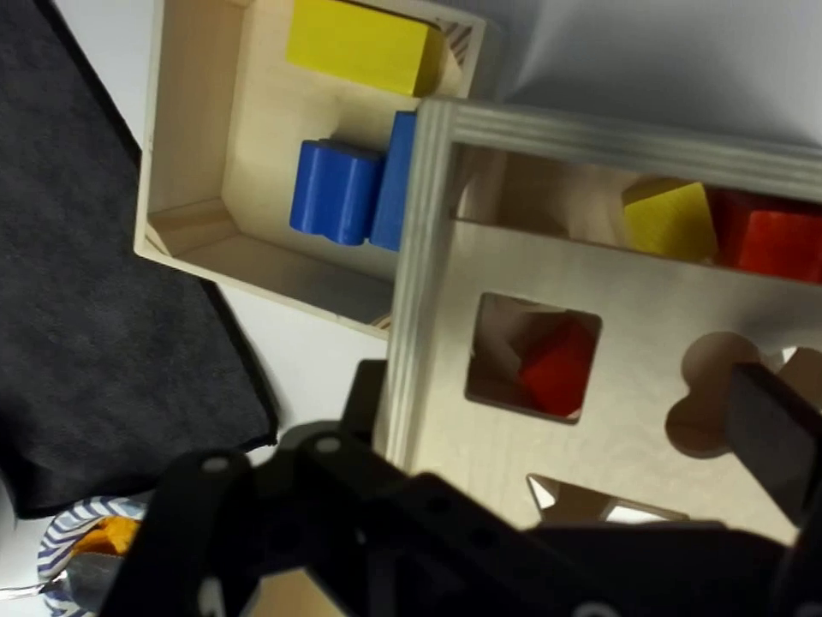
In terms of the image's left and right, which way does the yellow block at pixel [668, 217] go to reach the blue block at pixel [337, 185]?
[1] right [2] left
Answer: 2
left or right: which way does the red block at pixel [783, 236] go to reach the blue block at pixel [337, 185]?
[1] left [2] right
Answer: 1
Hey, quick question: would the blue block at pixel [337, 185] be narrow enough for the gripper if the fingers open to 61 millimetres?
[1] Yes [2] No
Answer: 1
